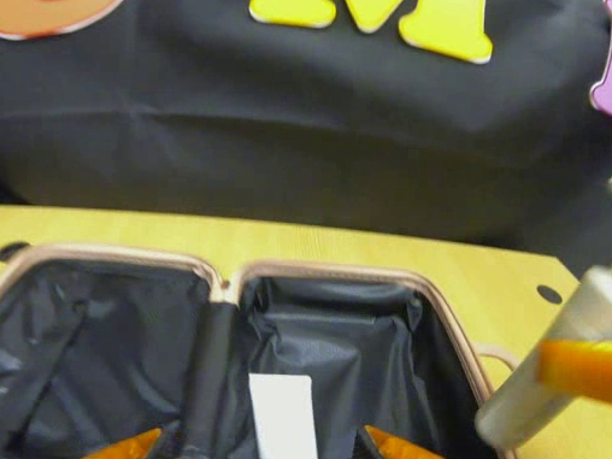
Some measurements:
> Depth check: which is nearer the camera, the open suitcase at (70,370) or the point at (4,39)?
The open suitcase at (70,370).
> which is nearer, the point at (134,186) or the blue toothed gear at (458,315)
No blue toothed gear in view, so I can't say.
